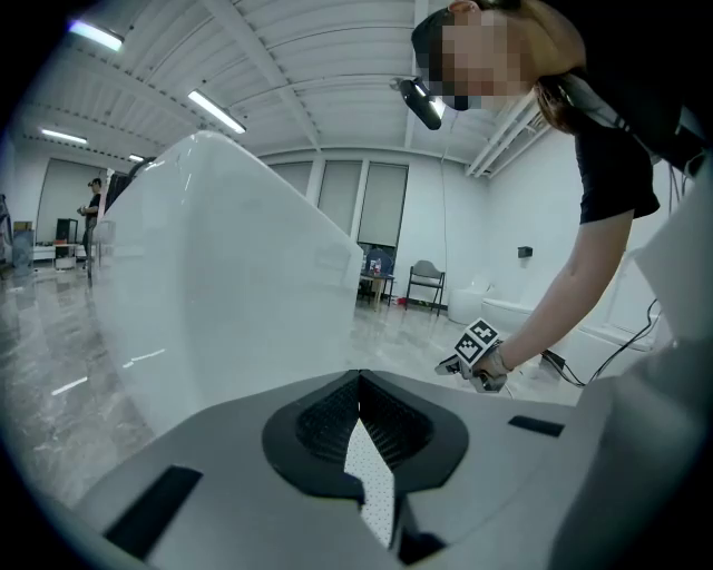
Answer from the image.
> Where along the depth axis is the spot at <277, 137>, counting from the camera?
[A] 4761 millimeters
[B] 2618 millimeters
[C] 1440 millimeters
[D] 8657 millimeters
B
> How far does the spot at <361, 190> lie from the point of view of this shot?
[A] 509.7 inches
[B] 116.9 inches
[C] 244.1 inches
B
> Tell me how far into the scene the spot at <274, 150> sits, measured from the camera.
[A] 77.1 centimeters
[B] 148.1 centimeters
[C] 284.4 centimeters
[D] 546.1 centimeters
C
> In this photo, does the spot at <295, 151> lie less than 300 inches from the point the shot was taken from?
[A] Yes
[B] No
A
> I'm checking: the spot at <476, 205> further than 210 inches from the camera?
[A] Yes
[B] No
B
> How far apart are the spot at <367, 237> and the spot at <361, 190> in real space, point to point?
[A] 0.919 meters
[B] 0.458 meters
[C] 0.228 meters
A
